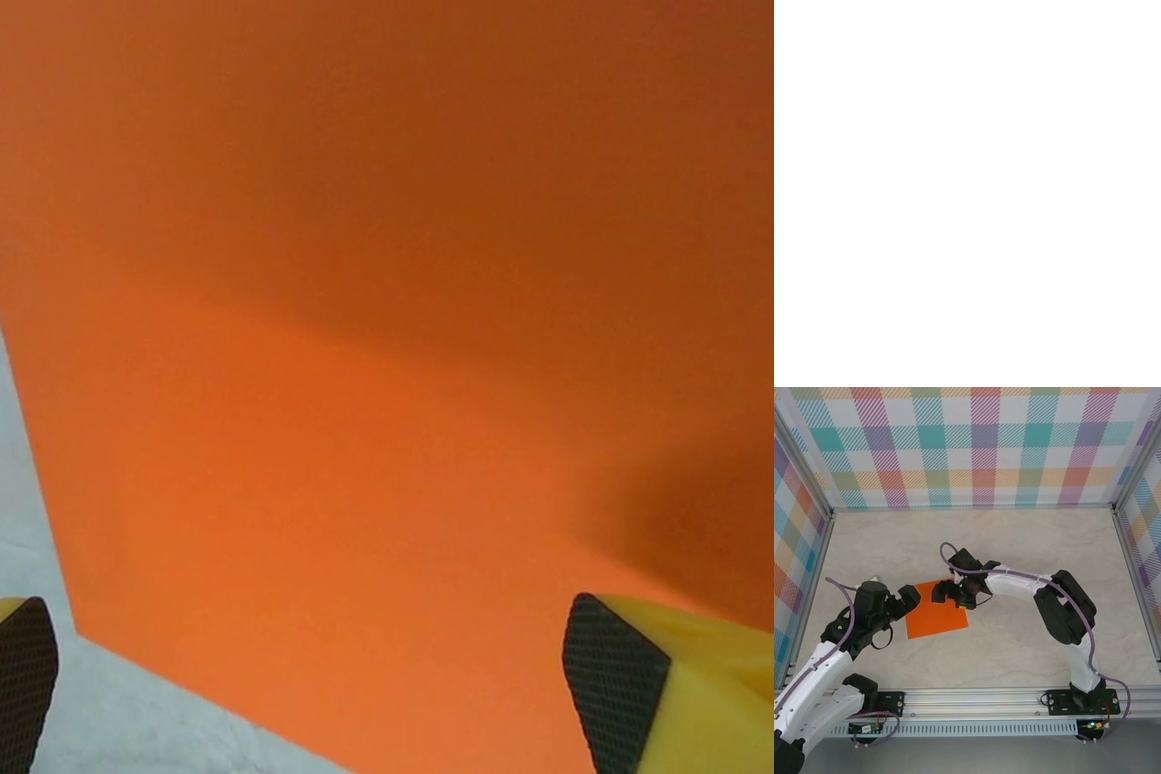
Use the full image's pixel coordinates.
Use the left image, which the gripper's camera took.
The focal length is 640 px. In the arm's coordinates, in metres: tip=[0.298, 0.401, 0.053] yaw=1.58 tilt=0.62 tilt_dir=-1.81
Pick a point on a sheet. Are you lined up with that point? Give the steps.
Sheet: at (404, 357)
Where the gripper would land if lowered vertically: (422, 517)
Gap right in the image ≈ -0.005 m
Gap up in the image ≈ 0.032 m
Image right, in the arm's axes = (cos(yaw), sin(yaw)) = (cos(1.58), sin(1.58)) = (-0.009, 1.000)
Image up, in the arm's axes = (-sin(yaw), cos(yaw)) = (-1.000, -0.009)
Move = gap right × image right + gap up × image up = -0.005 × (-0.009, 1.000) + 0.032 × (-1.000, -0.009) = (-0.032, -0.005) m
Target = tip + move = (0.298, 0.401) + (-0.032, -0.005) = (0.266, 0.396) m
Distance to move = √((-0.032)² + (-0.005)²) = 0.032 m
Lined up (within 0.02 m)? 0.032 ≥ 0.02, so no
